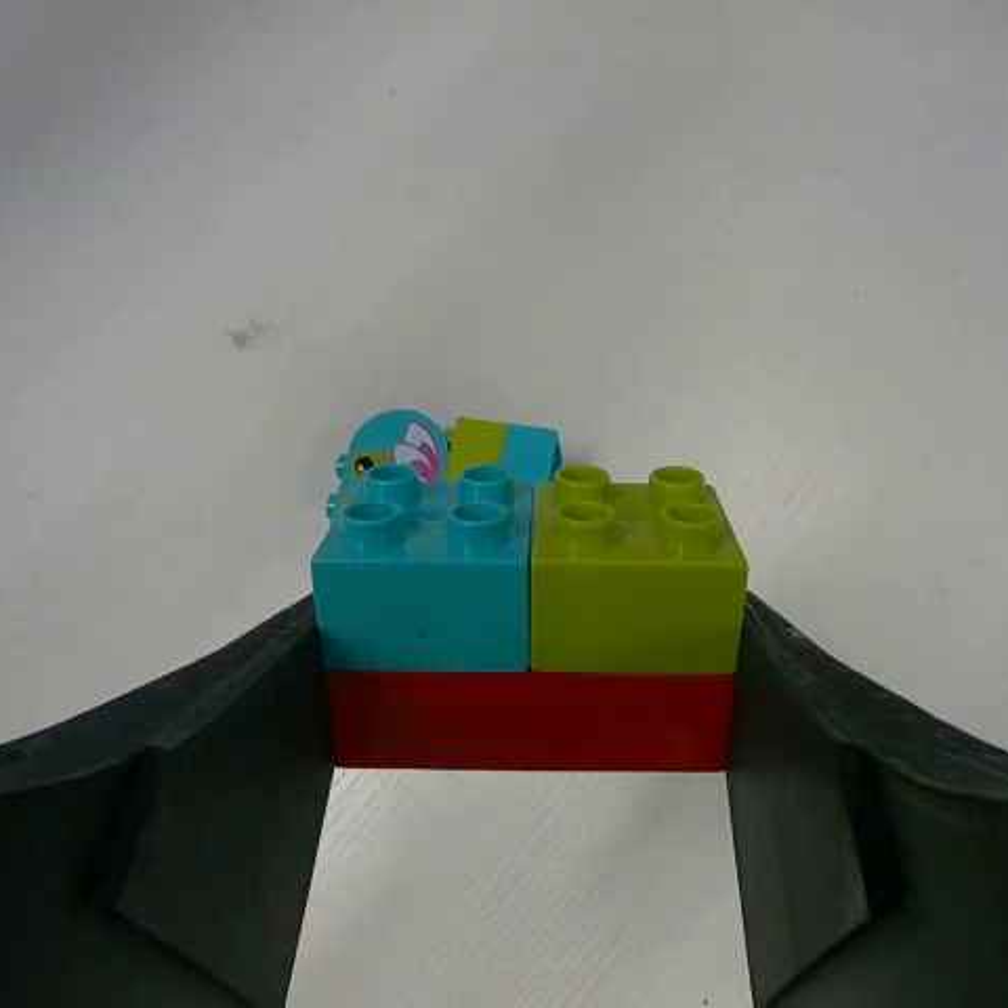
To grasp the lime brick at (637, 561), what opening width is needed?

0.031 m

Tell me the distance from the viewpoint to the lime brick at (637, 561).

0.117 m

